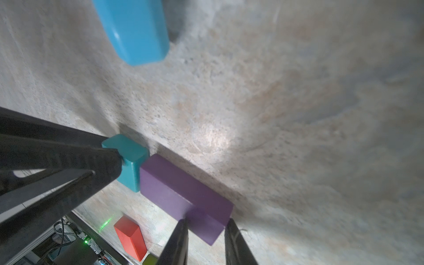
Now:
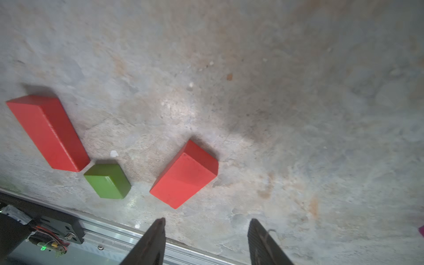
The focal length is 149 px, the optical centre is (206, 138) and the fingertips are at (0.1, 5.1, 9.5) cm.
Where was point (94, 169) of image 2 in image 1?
[148, 261]
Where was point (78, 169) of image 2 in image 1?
[139, 260]
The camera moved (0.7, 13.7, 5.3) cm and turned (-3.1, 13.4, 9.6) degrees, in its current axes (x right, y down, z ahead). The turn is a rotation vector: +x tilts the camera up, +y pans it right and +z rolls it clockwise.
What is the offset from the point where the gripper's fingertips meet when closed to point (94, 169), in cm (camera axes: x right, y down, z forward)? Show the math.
Match in image 1: (148, 261)
Lens distortion: small, but non-square pixels can throw off triangulation
Depth by eye ≈ 14.0 cm
Right of the camera ≈ -10.5 cm
Down from the camera ≈ 2.7 cm
From the fingertips = (right, down, depth) - fingertips = (-10.5, 2.7, 14.0) - (0.1, 5.1, 9.5) = (-10.6, -2.4, 4.5) cm
Would closing now pinch that exact spot? no
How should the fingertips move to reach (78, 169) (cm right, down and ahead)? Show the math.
Match in image 1: (139, 260)
Lens distortion: small, but non-square pixels can throw off triangulation
Depth by eye ≈ 13.7 cm
Right of the camera ≈ -11.7 cm
Down from the camera ≈ 2.6 cm
From the fingertips = (right, down, depth) - fingertips = (-11.7, 2.6, 13.7) - (0.1, 5.1, 9.5) = (-11.8, -2.5, 4.2) cm
Would closing now pinch that exact spot? no
